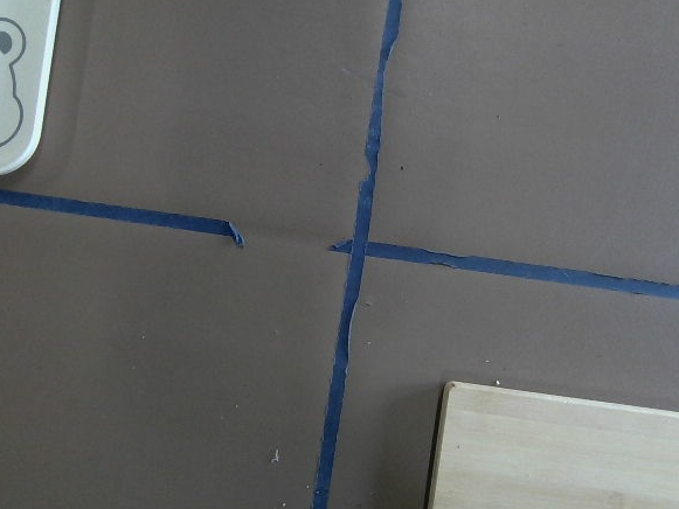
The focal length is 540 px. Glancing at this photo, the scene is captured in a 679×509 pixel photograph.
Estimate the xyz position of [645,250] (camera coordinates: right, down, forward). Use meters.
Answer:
(0.210, -0.003, 0.369)

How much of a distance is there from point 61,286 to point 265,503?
0.204 meters

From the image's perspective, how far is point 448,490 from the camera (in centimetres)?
34.5

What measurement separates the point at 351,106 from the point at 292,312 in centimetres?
14.8

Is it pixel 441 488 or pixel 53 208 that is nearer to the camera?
pixel 441 488

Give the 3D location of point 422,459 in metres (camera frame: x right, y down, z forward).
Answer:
(0.056, 0.139, 0.362)

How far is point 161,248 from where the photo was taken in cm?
37.1

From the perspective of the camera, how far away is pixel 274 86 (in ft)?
1.234

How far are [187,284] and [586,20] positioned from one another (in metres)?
0.332

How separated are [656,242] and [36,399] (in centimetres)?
43.8

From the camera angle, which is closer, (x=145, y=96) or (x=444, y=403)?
(x=444, y=403)

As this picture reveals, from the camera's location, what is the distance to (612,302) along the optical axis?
367 millimetres

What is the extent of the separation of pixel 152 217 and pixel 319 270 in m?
0.121

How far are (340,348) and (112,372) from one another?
15.6 cm

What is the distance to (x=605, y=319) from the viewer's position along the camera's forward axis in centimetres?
36.7

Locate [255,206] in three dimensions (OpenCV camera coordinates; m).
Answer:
(-0.058, -0.033, 0.372)

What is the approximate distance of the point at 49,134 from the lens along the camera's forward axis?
0.375 metres

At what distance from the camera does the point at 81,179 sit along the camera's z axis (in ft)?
1.227

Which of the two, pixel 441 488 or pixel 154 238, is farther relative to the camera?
pixel 154 238

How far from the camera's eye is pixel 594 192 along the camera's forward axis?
1.217ft

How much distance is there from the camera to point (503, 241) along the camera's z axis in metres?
0.370
